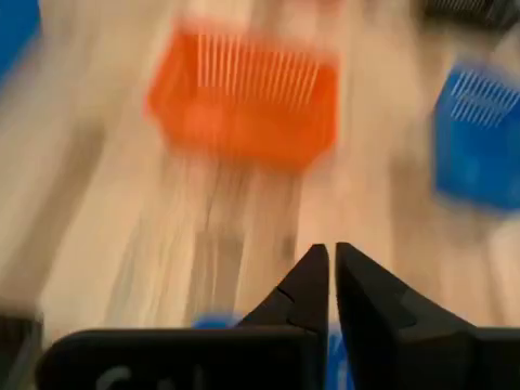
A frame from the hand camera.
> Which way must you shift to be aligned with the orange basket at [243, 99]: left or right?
left
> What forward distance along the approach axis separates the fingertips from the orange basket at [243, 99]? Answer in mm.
273
